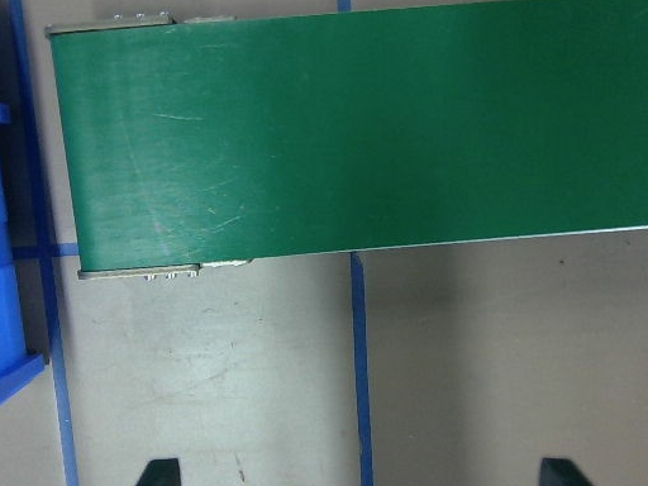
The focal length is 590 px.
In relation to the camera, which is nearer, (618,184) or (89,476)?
(618,184)

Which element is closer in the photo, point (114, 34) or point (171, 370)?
point (114, 34)

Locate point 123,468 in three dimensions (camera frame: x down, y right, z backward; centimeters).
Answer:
(18.4, -16.3, -47.2)

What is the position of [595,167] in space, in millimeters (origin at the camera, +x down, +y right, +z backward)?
(-49, 176, -384)

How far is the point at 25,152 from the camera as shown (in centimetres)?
44.2

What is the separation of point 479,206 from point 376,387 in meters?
0.174

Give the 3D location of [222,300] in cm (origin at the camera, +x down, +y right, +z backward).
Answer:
(4.5, -8.0, -45.9)

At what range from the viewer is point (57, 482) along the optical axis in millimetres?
471

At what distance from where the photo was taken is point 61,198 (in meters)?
0.446

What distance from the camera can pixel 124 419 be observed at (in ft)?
1.533

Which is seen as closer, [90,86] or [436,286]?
[90,86]

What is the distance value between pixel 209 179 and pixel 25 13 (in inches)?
7.81

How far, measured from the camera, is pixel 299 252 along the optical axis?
385 mm

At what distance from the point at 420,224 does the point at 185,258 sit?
15.6 cm

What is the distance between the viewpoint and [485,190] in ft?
1.261

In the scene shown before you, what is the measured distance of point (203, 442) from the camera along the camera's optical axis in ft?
1.545

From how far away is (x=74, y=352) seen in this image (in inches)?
18.11

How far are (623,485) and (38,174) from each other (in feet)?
1.745

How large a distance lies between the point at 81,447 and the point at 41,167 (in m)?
0.224

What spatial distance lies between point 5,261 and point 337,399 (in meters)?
0.274

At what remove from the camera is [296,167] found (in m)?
0.381
